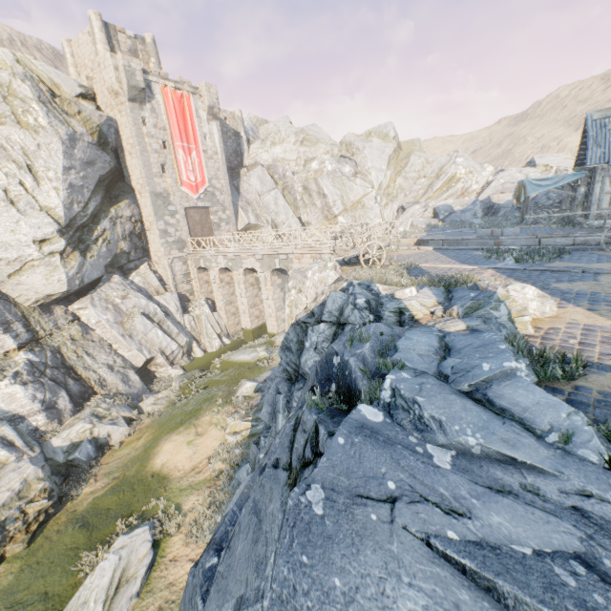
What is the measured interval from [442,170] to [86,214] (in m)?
34.9

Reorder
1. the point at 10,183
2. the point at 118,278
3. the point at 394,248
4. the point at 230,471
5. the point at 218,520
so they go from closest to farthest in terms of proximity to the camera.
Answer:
the point at 218,520 → the point at 230,471 → the point at 394,248 → the point at 10,183 → the point at 118,278

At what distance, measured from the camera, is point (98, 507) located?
1280 centimetres

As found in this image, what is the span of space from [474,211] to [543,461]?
3225 cm

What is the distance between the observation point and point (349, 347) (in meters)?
5.49

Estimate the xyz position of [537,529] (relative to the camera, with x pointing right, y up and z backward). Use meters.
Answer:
(1.64, -1.58, -2.16)

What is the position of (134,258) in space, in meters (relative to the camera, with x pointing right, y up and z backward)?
(-14.37, 3.96, -25.62)

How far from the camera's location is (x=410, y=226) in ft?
96.1

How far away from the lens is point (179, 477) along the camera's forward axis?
13.2m

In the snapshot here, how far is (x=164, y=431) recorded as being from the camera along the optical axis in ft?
52.7

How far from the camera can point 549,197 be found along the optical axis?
93.0 ft

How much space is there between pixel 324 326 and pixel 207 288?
77.4 feet

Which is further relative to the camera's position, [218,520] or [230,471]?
[230,471]

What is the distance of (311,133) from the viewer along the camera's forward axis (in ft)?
138

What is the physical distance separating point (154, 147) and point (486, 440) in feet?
98.2

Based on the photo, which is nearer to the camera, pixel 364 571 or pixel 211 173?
pixel 364 571

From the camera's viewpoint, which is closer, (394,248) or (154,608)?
(154,608)

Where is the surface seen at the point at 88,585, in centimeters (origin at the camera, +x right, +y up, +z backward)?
(-666, -859, -937)

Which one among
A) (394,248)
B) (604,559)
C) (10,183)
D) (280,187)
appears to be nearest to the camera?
(604,559)

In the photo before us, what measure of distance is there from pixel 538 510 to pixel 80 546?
49.5 feet

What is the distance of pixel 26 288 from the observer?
19234mm

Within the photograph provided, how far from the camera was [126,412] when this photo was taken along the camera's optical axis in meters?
18.0

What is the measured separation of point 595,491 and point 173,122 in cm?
3216
